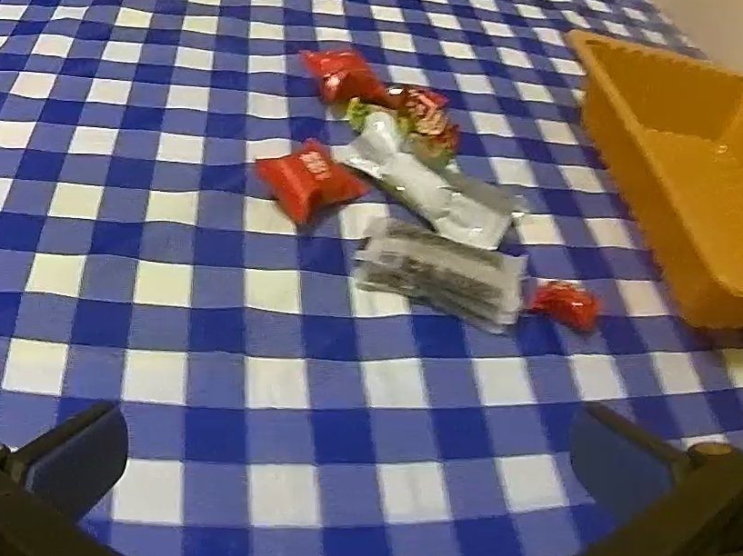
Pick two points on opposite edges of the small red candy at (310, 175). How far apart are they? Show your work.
Real span ~ 3.5 cm
Endpoints: (298, 150), (325, 206)
Span in pixels = sqrt((325 - 298)**2 + (206 - 150)**2) = 62 px
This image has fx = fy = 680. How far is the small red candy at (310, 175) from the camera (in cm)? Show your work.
Distance = focal length * real span / span in pixels = 680 * 3.5 / 62 = 38.4 cm
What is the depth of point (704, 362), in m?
0.352
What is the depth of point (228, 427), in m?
0.279
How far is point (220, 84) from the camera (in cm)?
46.3
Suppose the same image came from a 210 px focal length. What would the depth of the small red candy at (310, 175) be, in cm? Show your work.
Distance = focal length * real span / span in pixels = 210 * 3.5 / 62 = 11.9 cm
